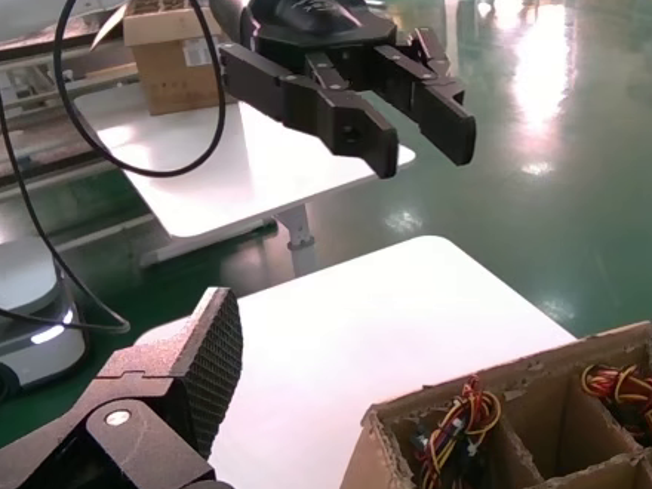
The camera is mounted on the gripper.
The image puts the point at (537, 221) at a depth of 2.30 metres.
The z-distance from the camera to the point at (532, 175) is 2.59 metres.
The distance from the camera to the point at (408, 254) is 1.12 metres.
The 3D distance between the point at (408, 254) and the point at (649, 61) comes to 3.20 metres.
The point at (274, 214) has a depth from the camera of 1.33 metres.
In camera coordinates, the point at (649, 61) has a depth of 3.58 metres.
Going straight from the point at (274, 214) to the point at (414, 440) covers 0.90 metres.
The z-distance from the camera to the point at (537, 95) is 3.31 metres.
